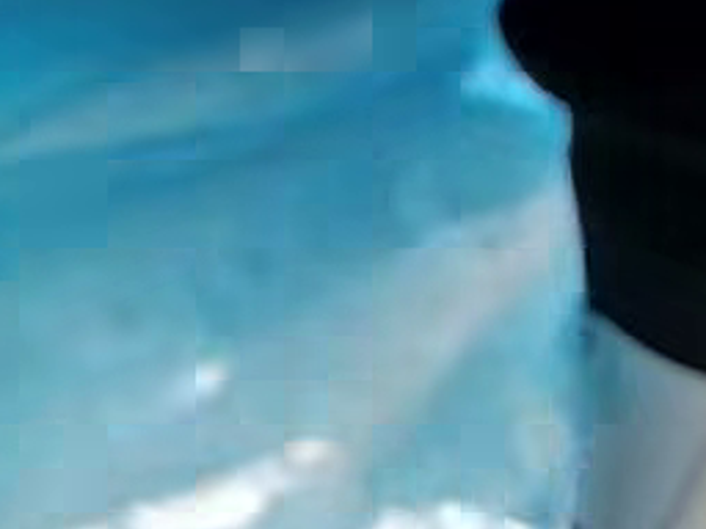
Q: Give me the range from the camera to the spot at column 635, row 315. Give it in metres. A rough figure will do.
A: 0.16 metres
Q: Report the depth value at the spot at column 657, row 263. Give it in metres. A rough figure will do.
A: 0.15 metres
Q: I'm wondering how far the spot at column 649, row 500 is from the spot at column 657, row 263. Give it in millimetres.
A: 73 millimetres
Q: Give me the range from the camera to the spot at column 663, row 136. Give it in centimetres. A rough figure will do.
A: 12 centimetres
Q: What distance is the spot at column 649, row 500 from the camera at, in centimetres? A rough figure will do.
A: 19 centimetres
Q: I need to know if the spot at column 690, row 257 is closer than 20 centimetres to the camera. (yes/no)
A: Yes
